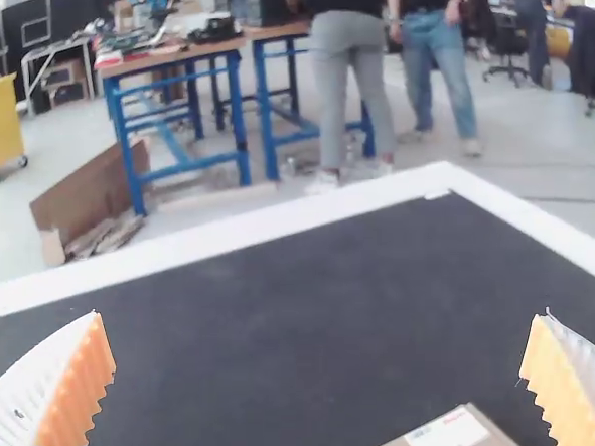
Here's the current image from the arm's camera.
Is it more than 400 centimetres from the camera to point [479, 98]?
Yes

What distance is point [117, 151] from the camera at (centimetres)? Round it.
Roughly 326 centimetres

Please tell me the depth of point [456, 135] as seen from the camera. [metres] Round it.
Roughly 4.23 metres

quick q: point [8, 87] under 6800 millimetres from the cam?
Yes

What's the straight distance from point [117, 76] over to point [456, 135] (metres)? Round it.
Roughly 2.66 metres

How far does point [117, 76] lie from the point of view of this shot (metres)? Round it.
Roughly 2.83 metres

